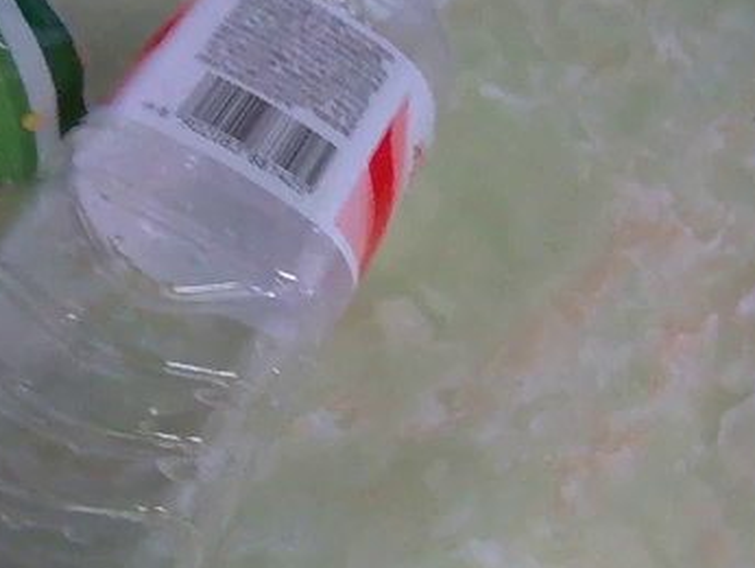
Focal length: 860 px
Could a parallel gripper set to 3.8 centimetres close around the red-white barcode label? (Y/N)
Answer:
N
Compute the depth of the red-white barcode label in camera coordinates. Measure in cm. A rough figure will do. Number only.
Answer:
17
